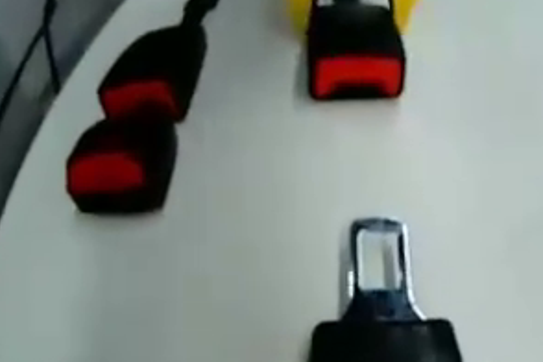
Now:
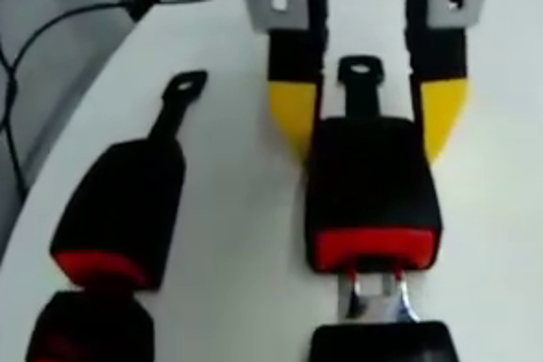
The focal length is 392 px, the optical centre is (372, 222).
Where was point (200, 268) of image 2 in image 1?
[216, 107]
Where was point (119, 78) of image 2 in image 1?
[143, 0]
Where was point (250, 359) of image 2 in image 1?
[253, 160]
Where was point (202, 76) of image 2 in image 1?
out of view
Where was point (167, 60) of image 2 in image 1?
out of view
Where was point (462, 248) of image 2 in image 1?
[425, 93]
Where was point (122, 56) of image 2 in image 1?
out of view
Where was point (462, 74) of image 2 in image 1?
out of view
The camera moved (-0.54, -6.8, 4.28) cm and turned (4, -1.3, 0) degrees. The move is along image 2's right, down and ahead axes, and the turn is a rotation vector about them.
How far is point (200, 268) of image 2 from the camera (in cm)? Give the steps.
Match in image 1: (216, 107)
Lens distortion: too large to triangulate
Depth ≈ 15.5 cm
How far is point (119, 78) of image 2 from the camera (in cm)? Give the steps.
Match in image 1: (143, 0)
Lens distortion: too large to triangulate
Depth ≈ 23.2 cm
